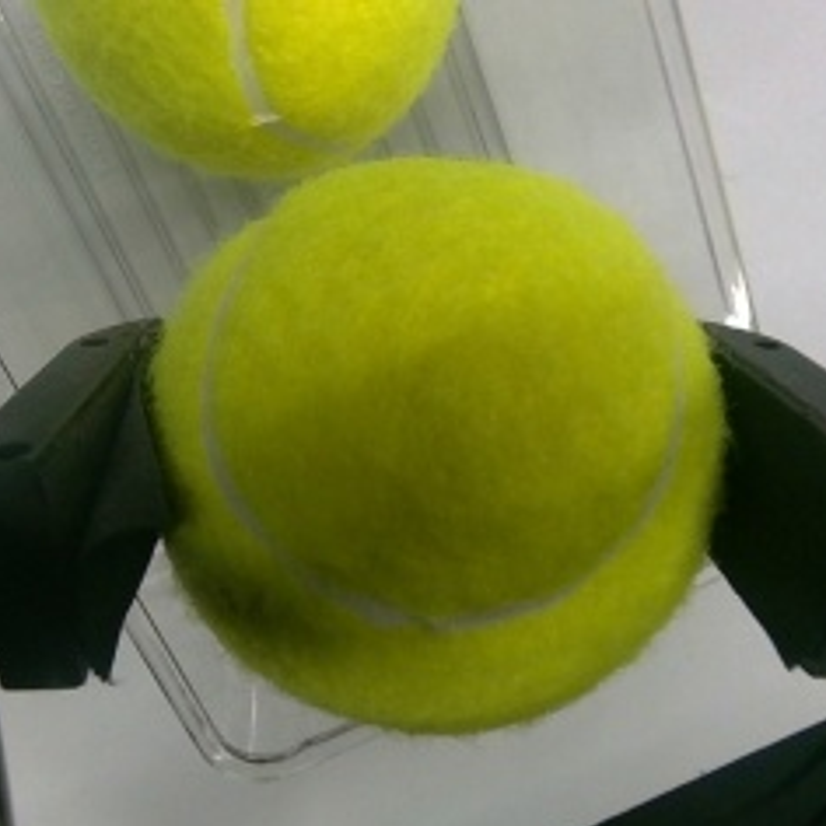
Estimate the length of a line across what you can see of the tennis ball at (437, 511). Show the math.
Actual size ≈ 6.0 cm
Opposite edges: (437, 162), (437, 729)
Apparent size = 729 − 162 = 567 px
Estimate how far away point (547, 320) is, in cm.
7.2
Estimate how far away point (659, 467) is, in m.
0.076
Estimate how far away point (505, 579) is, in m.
0.072
